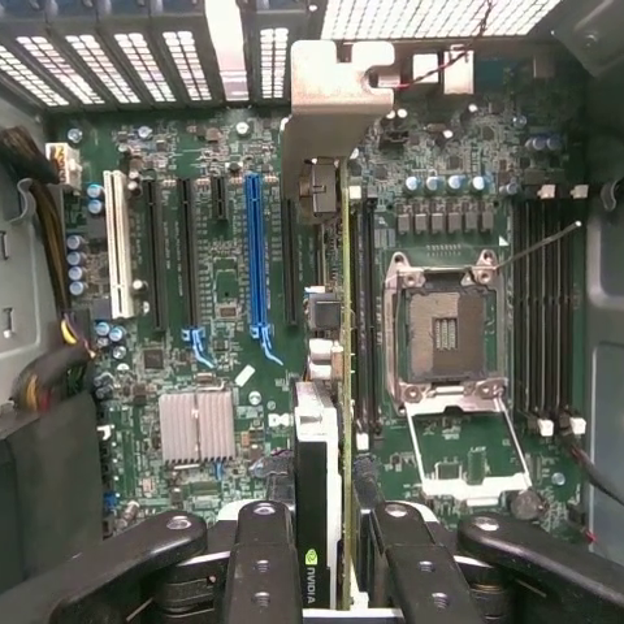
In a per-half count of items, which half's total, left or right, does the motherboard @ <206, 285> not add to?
Right
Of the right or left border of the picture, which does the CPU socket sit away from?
Left
